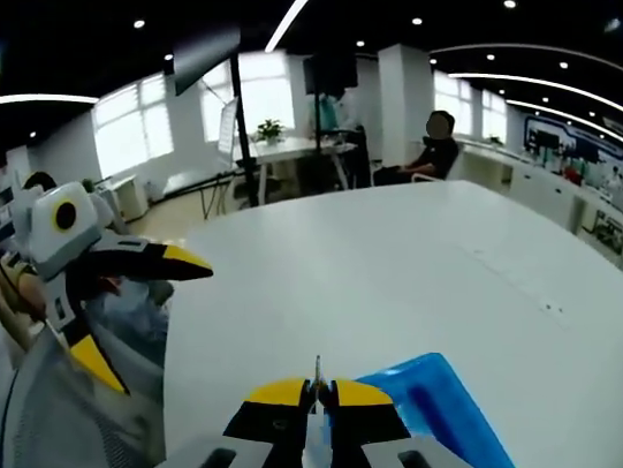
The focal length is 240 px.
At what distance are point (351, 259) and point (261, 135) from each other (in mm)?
2863

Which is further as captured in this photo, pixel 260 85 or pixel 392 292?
pixel 260 85

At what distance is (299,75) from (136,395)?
460.6 centimetres

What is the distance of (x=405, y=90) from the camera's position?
120.89 inches

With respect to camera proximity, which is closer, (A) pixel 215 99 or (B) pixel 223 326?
(B) pixel 223 326

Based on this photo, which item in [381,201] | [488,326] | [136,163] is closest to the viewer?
[488,326]

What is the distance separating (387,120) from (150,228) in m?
3.935

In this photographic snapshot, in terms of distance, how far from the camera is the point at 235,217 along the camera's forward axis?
68.2 cm

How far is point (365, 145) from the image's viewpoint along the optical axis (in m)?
2.478

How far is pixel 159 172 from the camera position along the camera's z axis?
11.411ft

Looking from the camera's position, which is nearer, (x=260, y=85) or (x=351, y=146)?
(x=351, y=146)

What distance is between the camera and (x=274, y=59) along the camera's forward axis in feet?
11.133

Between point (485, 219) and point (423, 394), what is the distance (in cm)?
59.0

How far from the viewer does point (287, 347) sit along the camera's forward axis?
275mm

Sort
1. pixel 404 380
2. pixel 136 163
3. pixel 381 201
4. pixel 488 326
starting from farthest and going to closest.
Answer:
pixel 136 163 > pixel 381 201 > pixel 488 326 > pixel 404 380

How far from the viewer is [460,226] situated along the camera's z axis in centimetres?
54.4

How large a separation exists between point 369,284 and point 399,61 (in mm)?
3925

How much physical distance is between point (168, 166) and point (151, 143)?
1.778ft

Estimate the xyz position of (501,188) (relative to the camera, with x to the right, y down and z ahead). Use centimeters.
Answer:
(281.8, -77.4, 278.9)

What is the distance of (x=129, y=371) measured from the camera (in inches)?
7.59

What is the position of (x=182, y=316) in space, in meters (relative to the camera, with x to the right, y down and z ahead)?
(-0.205, 0.124, 0.329)

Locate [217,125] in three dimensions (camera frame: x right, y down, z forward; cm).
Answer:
(-155.7, -183.8, 354.8)

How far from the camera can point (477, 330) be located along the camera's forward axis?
0.259 meters
